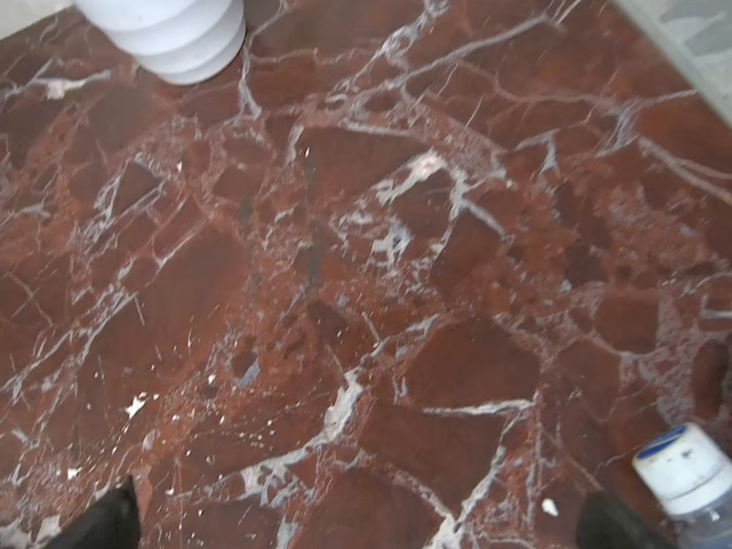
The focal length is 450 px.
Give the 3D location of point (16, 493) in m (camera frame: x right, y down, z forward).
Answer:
(-0.215, 0.125, 0.272)

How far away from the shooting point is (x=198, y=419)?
10.59 inches

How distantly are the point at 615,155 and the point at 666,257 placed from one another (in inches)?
2.65

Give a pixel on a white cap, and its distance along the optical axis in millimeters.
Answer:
[688, 470], 184 millimeters

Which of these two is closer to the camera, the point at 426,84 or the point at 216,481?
the point at 216,481

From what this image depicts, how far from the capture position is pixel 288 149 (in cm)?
32.5

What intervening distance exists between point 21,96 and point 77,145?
9.7 centimetres

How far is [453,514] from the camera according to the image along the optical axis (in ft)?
0.762

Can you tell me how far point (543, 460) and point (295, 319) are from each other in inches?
6.11

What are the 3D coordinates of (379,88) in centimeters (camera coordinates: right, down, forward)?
(0.9, -13.1, 33.0)

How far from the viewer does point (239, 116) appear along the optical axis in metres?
0.343

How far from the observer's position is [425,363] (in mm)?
259

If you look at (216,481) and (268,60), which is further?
(268,60)

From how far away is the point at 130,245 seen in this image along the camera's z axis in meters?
0.319

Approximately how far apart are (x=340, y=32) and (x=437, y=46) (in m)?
0.081

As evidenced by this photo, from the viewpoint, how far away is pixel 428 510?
235 millimetres

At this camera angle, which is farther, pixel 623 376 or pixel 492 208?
pixel 492 208

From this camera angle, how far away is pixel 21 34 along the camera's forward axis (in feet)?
1.394
